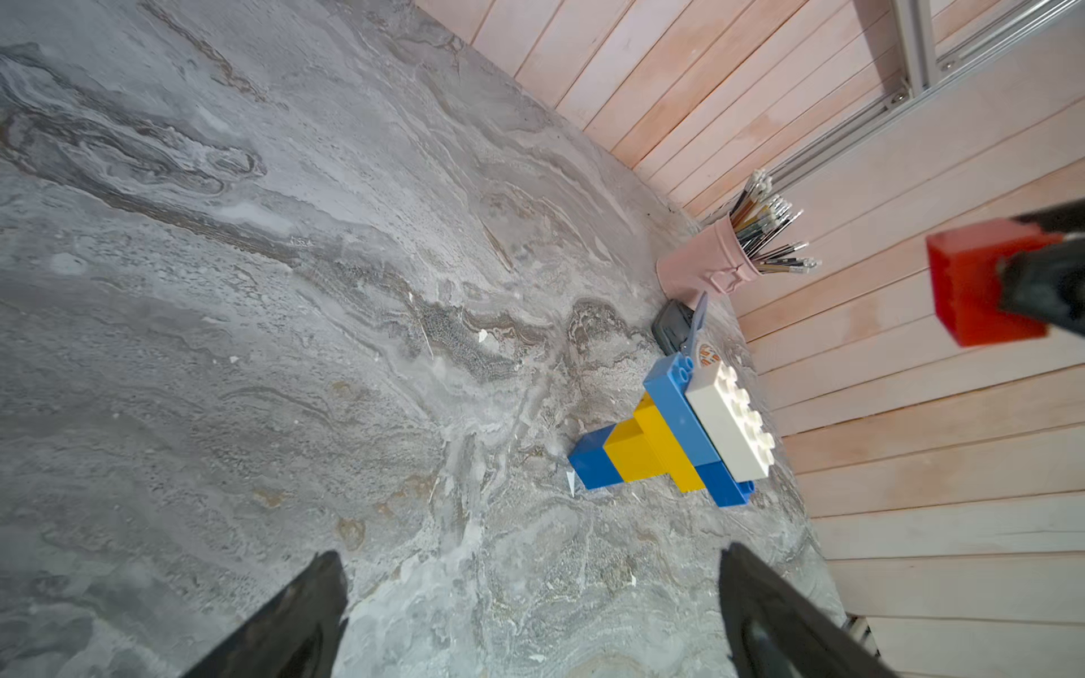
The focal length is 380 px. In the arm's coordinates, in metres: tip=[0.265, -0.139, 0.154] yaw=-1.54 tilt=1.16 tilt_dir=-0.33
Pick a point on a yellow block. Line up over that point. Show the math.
Yellow block: pixel (676, 464)
Where the gripper would land: (354, 582)
Gap right in the image ≈ 0.166 m
Gap up in the image ≈ 0.064 m
Image right, in the arm's axes = (cos(yaw), sin(yaw)) = (cos(-1.54), sin(-1.54)) = (0.031, -1.000)
Image up, in the arm's axes = (-sin(yaw), cos(yaw)) = (1.000, 0.031)
Move = gap right × image right + gap up × image up = 0.166 × (0.031, -1.000) + 0.064 × (1.000, 0.031) = (0.069, -0.164) m
New position = tip + move = (0.265, -0.139) + (0.069, -0.164) = (0.334, -0.303) m
Distance to move = √(0.069² + (-0.164)²) = 0.178 m
Lined up already (within 0.02 m)? 0.178 ≥ 0.02, so no
